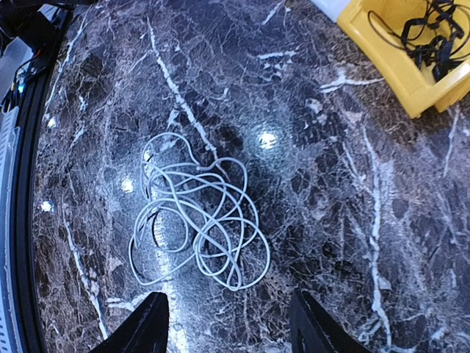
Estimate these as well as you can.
**Horizontal position check: is the yellow bin at (418,92) right or left of the white coil in the image?
a) right
b) left**
a

**If the gripper has to reach the yellow bin at (418,92), which way should it move vertically in the image, up or down?
a) down
b) up**
b

**Compared to the white coil, is the yellow bin at (418,92) down or up on screen?
a) up
b) down**
a

